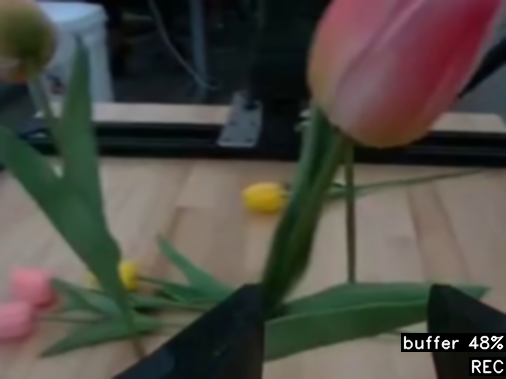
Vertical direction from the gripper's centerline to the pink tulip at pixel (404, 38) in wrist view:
Up.
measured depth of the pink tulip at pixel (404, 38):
9 centimetres.
